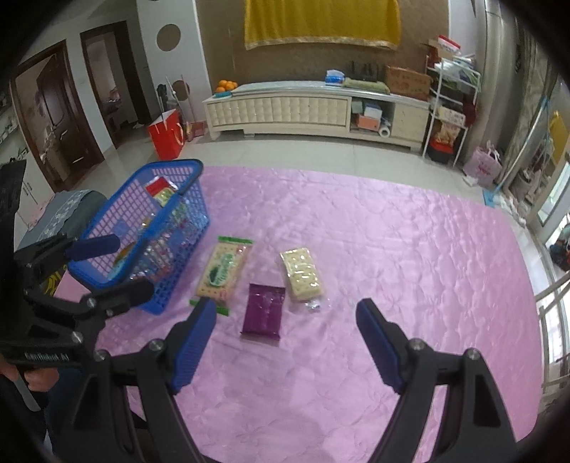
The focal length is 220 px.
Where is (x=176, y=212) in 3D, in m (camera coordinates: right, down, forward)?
(-0.159, -0.041, 0.288)

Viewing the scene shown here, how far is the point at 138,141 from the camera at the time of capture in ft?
6.672

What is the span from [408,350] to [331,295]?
23.4 cm

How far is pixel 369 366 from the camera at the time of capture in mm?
229

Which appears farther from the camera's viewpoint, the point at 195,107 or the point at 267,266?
the point at 195,107

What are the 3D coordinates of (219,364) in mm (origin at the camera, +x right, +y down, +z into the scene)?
(-86, 160, 243)

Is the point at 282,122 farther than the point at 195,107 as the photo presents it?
No

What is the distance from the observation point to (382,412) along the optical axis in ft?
0.608

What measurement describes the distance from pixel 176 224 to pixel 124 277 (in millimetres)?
121

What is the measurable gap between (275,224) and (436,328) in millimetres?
321

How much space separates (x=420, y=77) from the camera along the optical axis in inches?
36.56

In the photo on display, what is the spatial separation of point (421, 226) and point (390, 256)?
111 mm

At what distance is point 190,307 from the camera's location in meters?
0.297

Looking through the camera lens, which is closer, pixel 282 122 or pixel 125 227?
pixel 125 227

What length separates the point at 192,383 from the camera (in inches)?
8.80

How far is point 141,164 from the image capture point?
1.578 meters

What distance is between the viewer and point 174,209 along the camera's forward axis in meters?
0.279

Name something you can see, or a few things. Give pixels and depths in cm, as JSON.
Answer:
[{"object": "red paper bag", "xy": [167, 134], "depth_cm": 134.0}, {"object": "pink tablecloth", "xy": [410, 267], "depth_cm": 31.2}, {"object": "purple packet", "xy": [265, 308], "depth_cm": 29.0}, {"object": "pale biscuit pack", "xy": [302, 272], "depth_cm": 31.2}, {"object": "blue plastic basket", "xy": [185, 167], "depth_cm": 33.9}, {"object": "white low cabinet", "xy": [314, 107], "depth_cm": 128.9}]
